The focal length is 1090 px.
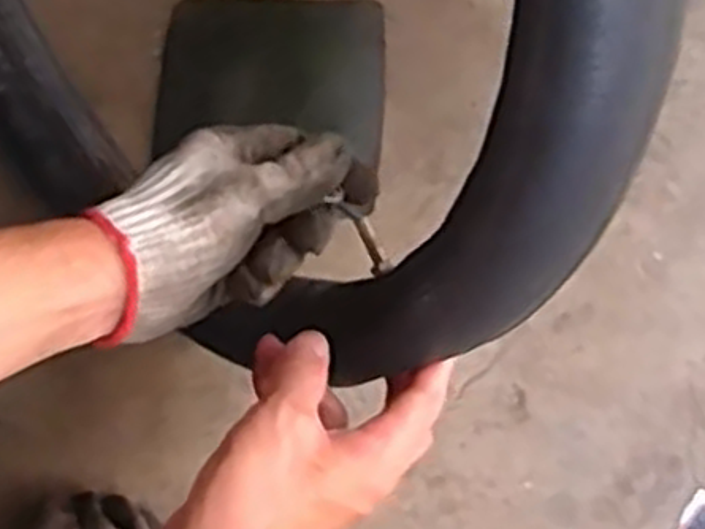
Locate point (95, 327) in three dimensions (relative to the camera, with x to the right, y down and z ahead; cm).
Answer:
(-11.0, 2.7, 45.6)

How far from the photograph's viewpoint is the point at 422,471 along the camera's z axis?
69.4cm

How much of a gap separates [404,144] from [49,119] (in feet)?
0.791

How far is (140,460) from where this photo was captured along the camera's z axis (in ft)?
2.222

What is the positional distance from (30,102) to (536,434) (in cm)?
39.1

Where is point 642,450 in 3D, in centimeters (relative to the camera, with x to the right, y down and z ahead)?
(18.0, 11.6, 70.1)

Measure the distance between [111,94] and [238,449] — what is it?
41.8cm

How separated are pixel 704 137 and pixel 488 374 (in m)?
0.231

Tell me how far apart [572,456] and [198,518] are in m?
0.352

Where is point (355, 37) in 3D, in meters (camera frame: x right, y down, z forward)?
(0.001, -0.162, 0.781)

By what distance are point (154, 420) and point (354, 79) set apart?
0.276m

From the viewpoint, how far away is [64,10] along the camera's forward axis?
0.785 metres

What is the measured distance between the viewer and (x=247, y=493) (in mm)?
408

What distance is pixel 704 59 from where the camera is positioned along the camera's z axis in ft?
2.629

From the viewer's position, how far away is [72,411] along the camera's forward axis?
2.247ft

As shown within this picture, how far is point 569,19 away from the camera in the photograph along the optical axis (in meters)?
0.351

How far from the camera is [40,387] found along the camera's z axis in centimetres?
68.9

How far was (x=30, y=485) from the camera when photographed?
26.35 inches
